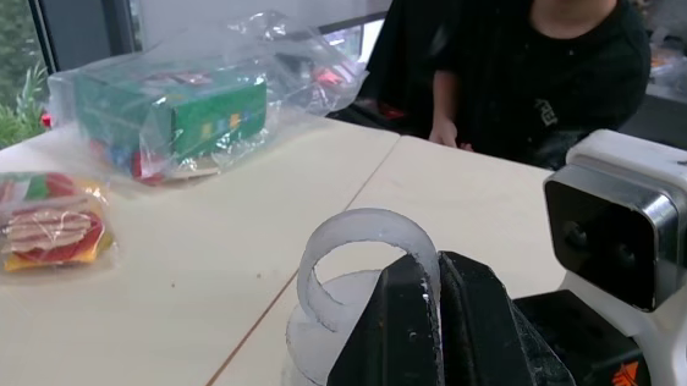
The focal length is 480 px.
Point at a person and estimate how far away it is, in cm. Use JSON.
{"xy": [554, 36], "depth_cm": 85.9}
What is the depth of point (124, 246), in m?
0.405
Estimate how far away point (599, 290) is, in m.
0.170
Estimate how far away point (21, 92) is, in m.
0.803
